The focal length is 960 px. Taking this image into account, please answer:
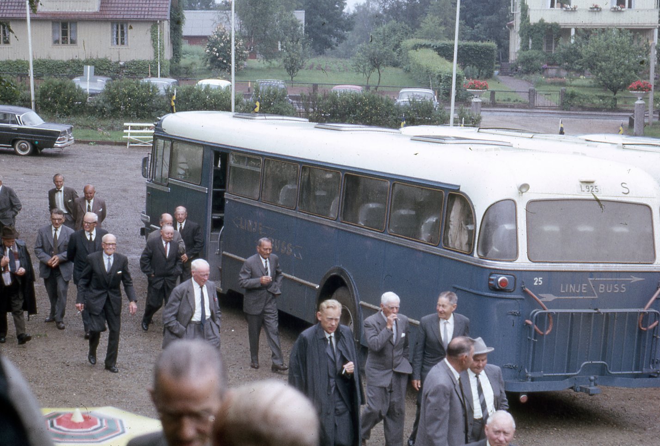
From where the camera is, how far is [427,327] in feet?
33.8

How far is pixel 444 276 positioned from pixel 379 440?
2.13 meters

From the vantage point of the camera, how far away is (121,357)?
13.4m

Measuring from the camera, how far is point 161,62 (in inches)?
2365

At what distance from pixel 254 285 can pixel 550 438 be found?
14.8ft

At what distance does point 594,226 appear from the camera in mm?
11403

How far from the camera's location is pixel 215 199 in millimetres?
17296

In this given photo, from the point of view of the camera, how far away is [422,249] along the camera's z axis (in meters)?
12.0

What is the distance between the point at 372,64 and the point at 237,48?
30.8 feet

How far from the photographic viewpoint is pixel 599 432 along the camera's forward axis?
37.2 feet

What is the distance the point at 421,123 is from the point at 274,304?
105 ft

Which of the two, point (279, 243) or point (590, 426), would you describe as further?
point (279, 243)

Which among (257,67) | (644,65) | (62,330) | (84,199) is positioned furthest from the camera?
(257,67)

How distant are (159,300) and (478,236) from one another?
5.77m

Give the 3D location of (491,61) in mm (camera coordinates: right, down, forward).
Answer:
(11804, -11869, 70882)

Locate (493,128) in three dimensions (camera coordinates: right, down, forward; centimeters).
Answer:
(326, -189, 1924)

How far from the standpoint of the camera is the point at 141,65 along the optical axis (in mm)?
59806

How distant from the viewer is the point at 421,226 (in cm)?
1210

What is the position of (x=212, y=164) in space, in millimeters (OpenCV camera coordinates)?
(-2106, -1040, 17082)

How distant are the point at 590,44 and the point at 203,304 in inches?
2225

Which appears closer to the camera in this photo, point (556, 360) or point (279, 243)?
point (556, 360)

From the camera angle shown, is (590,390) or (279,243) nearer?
(590,390)

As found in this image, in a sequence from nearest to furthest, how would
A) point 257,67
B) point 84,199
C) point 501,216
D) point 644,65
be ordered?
point 501,216 < point 84,199 < point 644,65 < point 257,67
